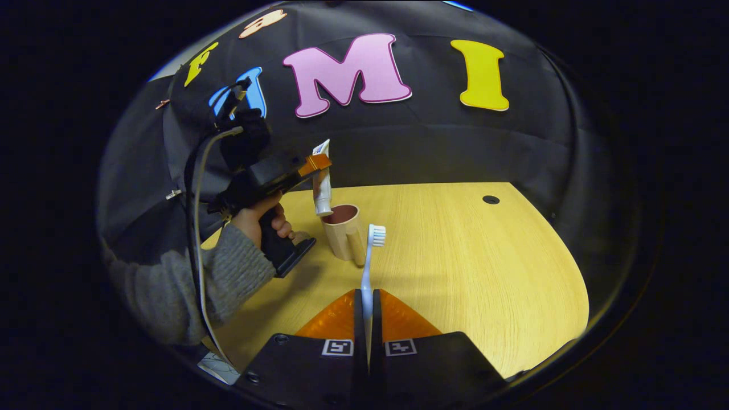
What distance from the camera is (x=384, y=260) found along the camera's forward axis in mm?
335

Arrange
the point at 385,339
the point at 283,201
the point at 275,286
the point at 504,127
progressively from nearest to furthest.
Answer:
1. the point at 385,339
2. the point at 275,286
3. the point at 504,127
4. the point at 283,201

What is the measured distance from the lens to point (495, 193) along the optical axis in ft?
1.519

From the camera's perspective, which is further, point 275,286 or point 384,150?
point 384,150

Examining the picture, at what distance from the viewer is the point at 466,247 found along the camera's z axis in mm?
312

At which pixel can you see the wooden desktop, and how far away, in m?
(472, 257), 0.286 m

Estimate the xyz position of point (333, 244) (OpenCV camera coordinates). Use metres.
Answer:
(-0.061, 0.075, 0.344)

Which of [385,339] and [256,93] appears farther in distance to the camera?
[256,93]

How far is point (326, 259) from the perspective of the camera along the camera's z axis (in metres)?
0.368

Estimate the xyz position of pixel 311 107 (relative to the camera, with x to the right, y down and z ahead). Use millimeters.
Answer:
(-166, -361, 469)

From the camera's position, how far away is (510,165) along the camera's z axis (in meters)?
0.443

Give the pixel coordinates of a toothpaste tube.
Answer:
[322, 182]

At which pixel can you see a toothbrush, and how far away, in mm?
(367, 286), 130 mm

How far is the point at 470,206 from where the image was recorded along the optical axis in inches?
17.13

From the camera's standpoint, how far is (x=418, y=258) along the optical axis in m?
0.321

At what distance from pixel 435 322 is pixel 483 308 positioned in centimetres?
7.7

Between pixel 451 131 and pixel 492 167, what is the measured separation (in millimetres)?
198

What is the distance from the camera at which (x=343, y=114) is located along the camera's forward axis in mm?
474

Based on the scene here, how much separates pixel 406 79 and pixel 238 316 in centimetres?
74.0

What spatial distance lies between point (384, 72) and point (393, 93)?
3.12 inches

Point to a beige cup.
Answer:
[343,230]
